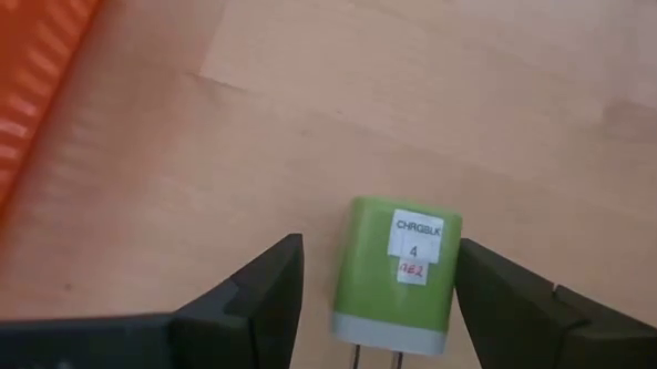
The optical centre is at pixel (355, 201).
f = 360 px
> Provide the 3D position vector of the green charger in the camera's frame, axes x forward, y left, z up, in cm.
(9.3, -1.2, -1.5)
